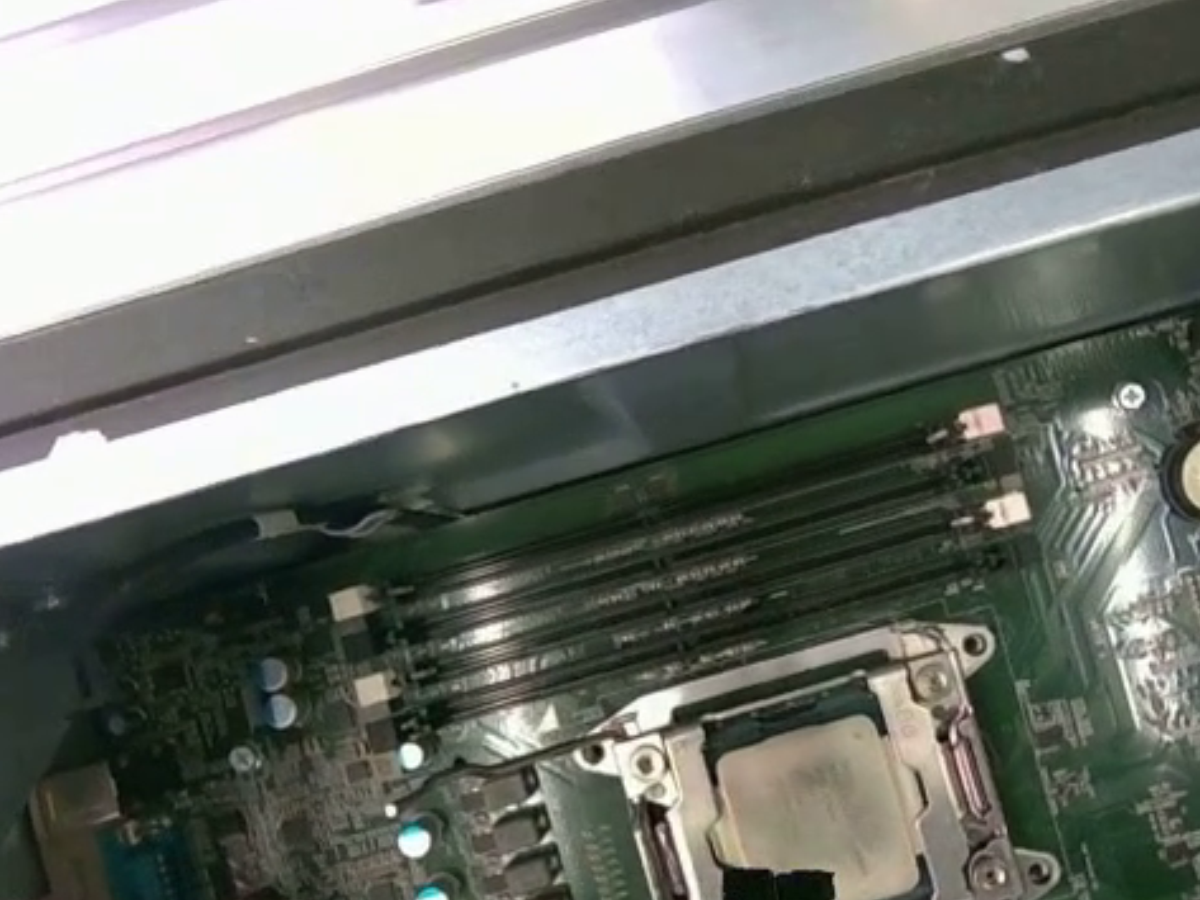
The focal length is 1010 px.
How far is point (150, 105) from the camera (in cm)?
27.1
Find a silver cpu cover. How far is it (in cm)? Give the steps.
Position in the image: (833, 756)
Edge pixels: (646, 861), (990, 763)
Size in the image = √((990 - 646)² + (861 - 763)²) = 358 px
Actual size ≈ 8.3 cm
Depth = focal length × actual size / size in the image = 1010 × 8.3 / 358 = 23.4 cm
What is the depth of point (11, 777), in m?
0.184
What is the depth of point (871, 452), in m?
0.237
